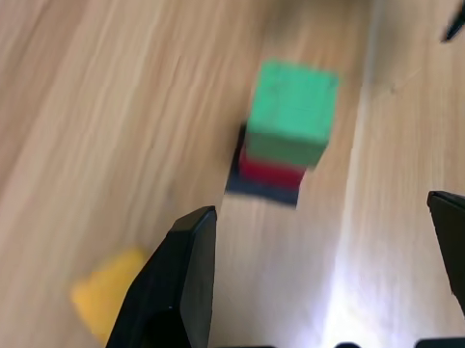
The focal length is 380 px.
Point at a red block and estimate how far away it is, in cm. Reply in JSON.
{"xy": [267, 173], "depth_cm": 23.8}
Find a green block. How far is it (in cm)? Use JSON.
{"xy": [292, 112], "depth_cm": 18.7}
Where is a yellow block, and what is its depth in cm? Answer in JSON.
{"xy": [97, 296], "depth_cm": 18.9}
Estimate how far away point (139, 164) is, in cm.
25.2
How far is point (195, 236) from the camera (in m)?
0.098
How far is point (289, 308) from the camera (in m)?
0.233
